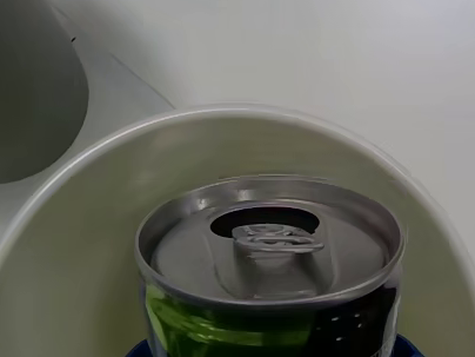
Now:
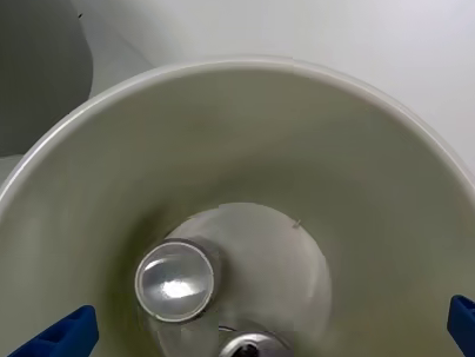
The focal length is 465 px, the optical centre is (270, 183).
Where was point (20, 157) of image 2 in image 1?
[21, 181]
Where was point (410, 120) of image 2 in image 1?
[384, 157]
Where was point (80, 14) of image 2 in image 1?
[73, 38]
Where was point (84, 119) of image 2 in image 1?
[71, 172]
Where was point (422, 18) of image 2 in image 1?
[412, 23]
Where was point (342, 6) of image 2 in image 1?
[331, 15]
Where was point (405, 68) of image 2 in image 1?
[395, 75]
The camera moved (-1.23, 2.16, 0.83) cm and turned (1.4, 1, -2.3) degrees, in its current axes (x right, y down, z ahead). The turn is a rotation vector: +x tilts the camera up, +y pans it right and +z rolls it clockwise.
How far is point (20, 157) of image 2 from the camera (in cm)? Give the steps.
In image 1: (21, 181)
Lens distortion: small
With the camera's turn undone = (21, 181) rotated by (-1.4, -1, 2.3) degrees = (11, 182)
Disparity in y = 182 − 157 = 25 px
Pixels from centre = 182 − 183 = -1 px
Depth = (focal length × move down − pixels from centre × move ahead) / disparity = (465 × 2.16 − (-1) × 0.83) / 25 = (1004.4 − (-0.83)) / 25 = 1005.23 / 25 = 40.2 cm
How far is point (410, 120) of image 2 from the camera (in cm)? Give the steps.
In image 1: (384, 157)
Lens distortion: small
With the camera's turn undone = (384, 157) rotated by (-1.4, -1, 2.3) degrees = (376, 173)
Disparity in y = 173 − 120 = 53 px
Pixels from centre = 173 − 183 = -10 px
Depth = (focal length × move down − pixels from centre × move ahead) / disparity = (465 × 2.16 − (-10) × 0.83) / 53 = (1004.4 − (-8.3)) / 53 = 1012.7 / 53 = 19.1 cm
